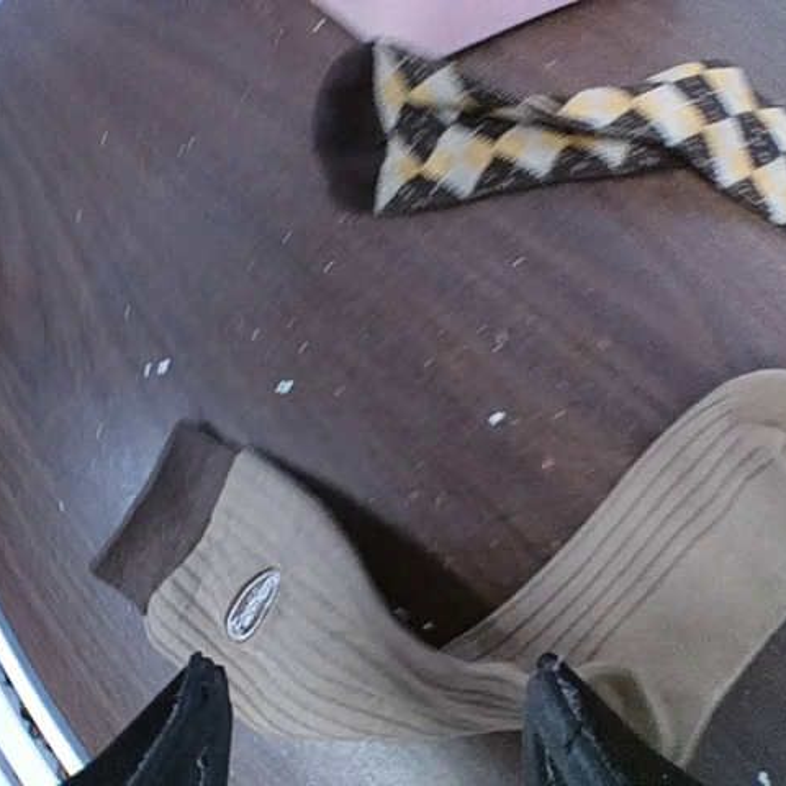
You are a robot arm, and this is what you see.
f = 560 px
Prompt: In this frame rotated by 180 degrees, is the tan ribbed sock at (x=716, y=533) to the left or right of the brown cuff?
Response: Left

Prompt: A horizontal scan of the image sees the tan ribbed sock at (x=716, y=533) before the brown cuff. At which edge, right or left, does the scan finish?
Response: Left

